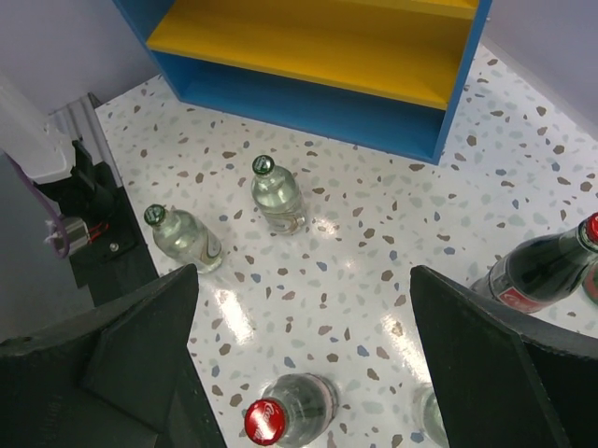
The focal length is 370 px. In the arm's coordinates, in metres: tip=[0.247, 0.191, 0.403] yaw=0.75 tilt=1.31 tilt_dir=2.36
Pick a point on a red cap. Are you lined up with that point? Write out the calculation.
Red cap: pixel (264, 417)
Where the gripper would land if lowered straight down: (346, 360)
Error right in the picture ≈ -0.040 m
Error up in the picture ≈ -0.058 m
Picture right, in the arm's axes = (cos(yaw), sin(yaw)) = (cos(0.75), sin(0.75)) = (0.732, 0.682)
Picture up, in the arm's axes = (-sin(yaw), cos(yaw)) = (-0.682, 0.732)
Move = error right · picture right + error up · picture up = -0.040 · (0.732, 0.682) + (-0.058) · (-0.682, 0.732) = (0.010, -0.070) m
New position = tip + move = (0.247, 0.191) + (0.010, -0.070) = (0.257, 0.121) m
Distance to move = √(0.010² + (-0.070)²) = 0.071 m
Lined up (within 0.02 m)? 0.071 ≥ 0.02, so no
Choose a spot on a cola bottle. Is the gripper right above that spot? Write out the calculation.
Cola bottle: pixel (547, 266)
Where the gripper would land if lowered straight down: (346, 360)
Error right in the picture ≈ 0.181 m
Error up in the picture ≈ 0.055 m
Picture right, in the arm's axes = (cos(yaw), sin(yaw)) = (cos(0.75), sin(0.75)) = (0.732, 0.682)
Picture up, in the arm's axes = (-sin(yaw), cos(yaw)) = (-0.682, 0.732)
Move = error right · picture right + error up · picture up = 0.181 · (0.732, 0.682) + 0.055 · (-0.682, 0.732) = (0.095, 0.164) m
New position = tip + move = (0.247, 0.191) + (0.095, 0.164) = (0.342, 0.355) m
Distance to move = √(0.095² + 0.164²) = 0.190 m
Lined up (within 0.02 m)? 0.190 ≥ 0.02, so no
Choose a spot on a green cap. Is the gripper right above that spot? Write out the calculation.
Green cap: pixel (264, 162)
Where the gripper would land if lowered straight down: (346, 360)
Error right in the picture ≈ -0.081 m
Error up in the picture ≈ 0.209 m
Picture right, in the arm's axes = (cos(yaw), sin(yaw)) = (cos(0.75), sin(0.75)) = (0.732, 0.682)
Picture up, in the arm's axes = (-sin(yaw), cos(yaw)) = (-0.682, 0.732)
Move = error right · picture right + error up · picture up = -0.081 · (0.732, 0.682) + 0.209 · (-0.682, 0.732) = (-0.202, 0.098) m
New position = tip + move = (0.247, 0.191) + (-0.202, 0.098) = (0.045, 0.289) m
Distance to move = √((-0.202)² + 0.098²) = 0.225 m
Lined up (within 0.02 m)? 0.225 ≥ 0.02, so no
